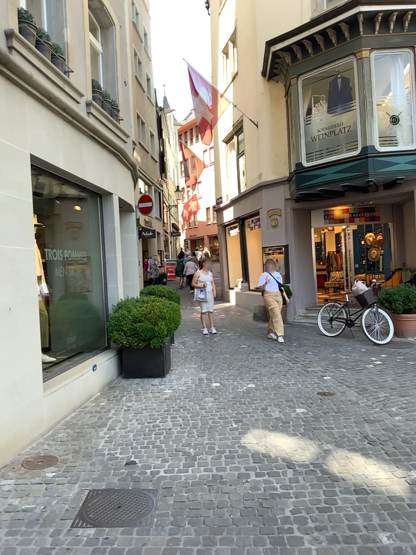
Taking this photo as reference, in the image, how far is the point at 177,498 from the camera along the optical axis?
317 cm

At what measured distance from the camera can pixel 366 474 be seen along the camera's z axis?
343cm

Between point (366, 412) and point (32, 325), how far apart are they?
3.41m

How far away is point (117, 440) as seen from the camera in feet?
13.8

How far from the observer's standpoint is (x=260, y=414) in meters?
4.80

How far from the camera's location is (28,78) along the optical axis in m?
4.29

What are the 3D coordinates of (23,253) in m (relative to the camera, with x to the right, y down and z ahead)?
(-1.65, -0.20, 4.13)

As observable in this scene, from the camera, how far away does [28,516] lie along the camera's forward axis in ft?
9.78

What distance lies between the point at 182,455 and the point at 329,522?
1418 millimetres

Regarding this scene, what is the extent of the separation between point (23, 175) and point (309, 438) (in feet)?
11.5

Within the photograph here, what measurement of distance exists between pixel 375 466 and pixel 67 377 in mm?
3122

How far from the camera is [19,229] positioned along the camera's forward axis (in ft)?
13.5

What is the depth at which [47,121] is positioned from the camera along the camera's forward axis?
15.8ft

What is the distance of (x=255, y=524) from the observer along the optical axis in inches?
111

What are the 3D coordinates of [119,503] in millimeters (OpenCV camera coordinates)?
(-608, 1538, 3133)

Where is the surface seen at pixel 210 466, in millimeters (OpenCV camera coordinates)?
(10, 1507, 3664)
